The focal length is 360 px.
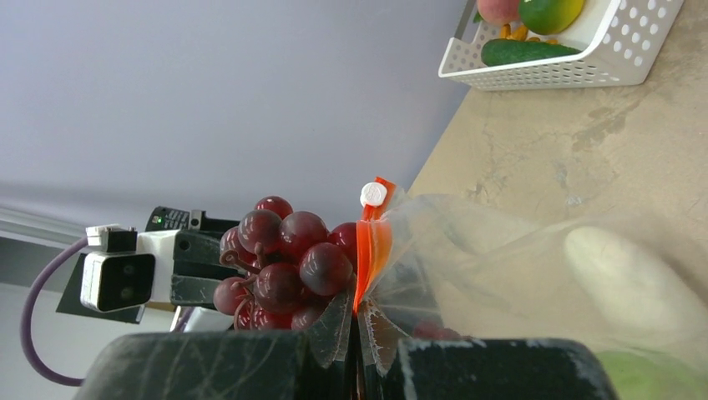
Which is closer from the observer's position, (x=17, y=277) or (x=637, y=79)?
(x=637, y=79)

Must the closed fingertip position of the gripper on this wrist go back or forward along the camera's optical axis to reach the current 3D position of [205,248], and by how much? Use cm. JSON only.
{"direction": "forward", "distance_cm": 12.8}

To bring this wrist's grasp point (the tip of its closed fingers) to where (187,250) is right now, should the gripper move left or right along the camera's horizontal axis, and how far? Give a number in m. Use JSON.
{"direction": "left", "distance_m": 0.129}

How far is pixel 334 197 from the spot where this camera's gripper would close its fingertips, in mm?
639

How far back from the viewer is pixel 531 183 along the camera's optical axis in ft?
1.446

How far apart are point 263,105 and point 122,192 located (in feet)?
1.097

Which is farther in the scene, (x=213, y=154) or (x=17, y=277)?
(x=17, y=277)

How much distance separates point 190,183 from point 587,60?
66.8 cm

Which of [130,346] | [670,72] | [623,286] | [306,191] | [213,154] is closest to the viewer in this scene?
[130,346]

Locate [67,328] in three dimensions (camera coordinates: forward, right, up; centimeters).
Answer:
(218.2, -178.8, -76.0)

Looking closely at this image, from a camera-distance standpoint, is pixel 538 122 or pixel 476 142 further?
pixel 476 142

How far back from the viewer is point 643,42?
0.325 meters

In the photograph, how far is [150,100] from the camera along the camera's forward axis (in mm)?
602

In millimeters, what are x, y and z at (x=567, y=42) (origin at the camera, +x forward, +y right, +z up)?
(442, 255, 199)

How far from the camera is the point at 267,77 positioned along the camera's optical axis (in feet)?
2.005

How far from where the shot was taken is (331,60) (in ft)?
1.995

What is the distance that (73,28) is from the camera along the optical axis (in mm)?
520

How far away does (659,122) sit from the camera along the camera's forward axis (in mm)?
320

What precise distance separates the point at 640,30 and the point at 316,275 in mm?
368

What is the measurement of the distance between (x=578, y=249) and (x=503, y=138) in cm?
21.6

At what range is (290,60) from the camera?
1.969 feet

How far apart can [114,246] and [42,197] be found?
22.96 inches

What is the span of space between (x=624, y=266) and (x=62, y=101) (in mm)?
788

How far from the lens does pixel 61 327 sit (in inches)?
85.95

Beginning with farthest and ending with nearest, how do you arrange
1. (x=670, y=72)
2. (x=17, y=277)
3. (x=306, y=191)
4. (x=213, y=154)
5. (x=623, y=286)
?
(x=17, y=277) > (x=306, y=191) > (x=213, y=154) > (x=670, y=72) > (x=623, y=286)

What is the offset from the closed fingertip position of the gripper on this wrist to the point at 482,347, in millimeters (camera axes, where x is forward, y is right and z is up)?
(-113, 14, 23)

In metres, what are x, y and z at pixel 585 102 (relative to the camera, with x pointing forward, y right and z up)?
(0.399, 0.251, 0.114)
